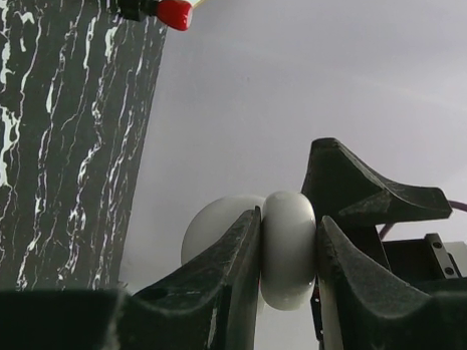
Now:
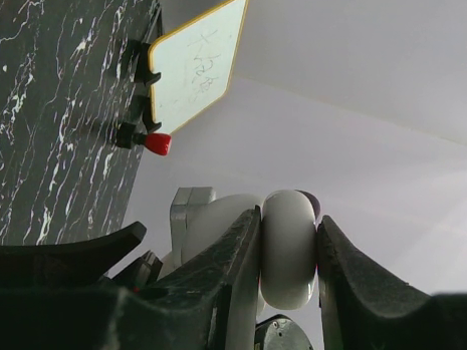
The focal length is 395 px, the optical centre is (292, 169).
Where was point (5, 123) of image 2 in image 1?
out of view
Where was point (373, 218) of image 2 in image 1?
[446, 113]
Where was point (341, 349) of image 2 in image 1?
on the gripper
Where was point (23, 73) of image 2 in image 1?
out of view
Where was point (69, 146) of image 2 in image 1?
[25, 17]
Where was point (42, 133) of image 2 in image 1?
out of view
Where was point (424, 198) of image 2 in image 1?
out of view
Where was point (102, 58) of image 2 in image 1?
out of view
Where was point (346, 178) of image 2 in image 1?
[418, 62]
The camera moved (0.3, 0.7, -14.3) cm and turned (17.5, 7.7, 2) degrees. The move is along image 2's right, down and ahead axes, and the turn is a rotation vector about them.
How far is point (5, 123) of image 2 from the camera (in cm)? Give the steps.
In image 1: out of view, so can't triangulate
Estimated depth ≈ 28.5 cm
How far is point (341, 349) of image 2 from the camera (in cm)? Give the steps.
In image 1: it moves with the camera, so can't triangulate
Estimated depth ≈ 7.0 cm
